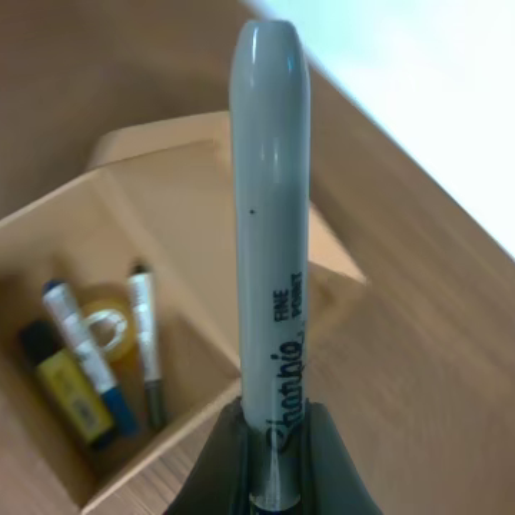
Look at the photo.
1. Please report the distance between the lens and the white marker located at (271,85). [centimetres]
roughly 6.5 cm
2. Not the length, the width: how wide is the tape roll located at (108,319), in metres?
roughly 0.034 m
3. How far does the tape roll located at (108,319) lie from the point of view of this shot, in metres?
roughly 0.410 m
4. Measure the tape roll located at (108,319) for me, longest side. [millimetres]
roughly 53 mm
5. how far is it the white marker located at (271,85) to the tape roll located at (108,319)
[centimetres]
roughly 38.4 cm
